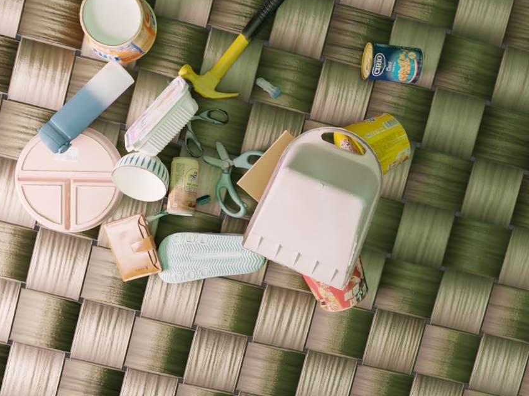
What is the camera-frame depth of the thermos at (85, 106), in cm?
116.2
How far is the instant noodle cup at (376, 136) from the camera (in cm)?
118.5
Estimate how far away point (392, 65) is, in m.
1.160
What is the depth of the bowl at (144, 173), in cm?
118.0
